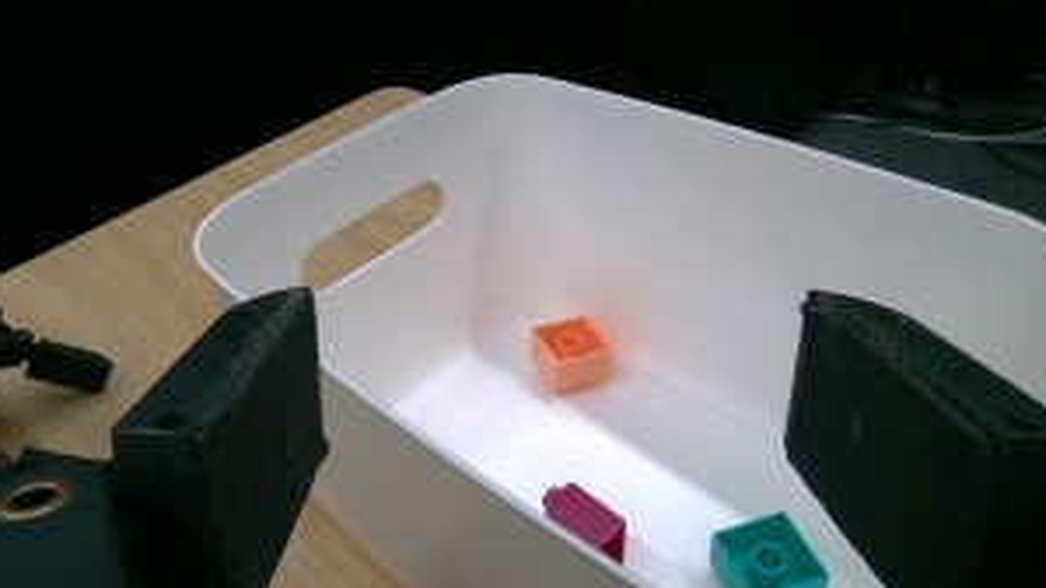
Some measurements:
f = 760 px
Q1. The orange toy brick at (x=571, y=351): which way does the teal toy brick at (x=767, y=568) have to move to get there, right or left?
A) left
B) right
A1. A

Q2. Is the orange toy brick at (x=571, y=351) narrow enough for gripper fingers that max out at 0.7 inches?
A) Yes
B) No
A2. B

Q3. Using the teal toy brick at (x=767, y=568) as the origin, is the orange toy brick at (x=571, y=351) up or down along the image's vertical axis?
A) up
B) down
A3. A

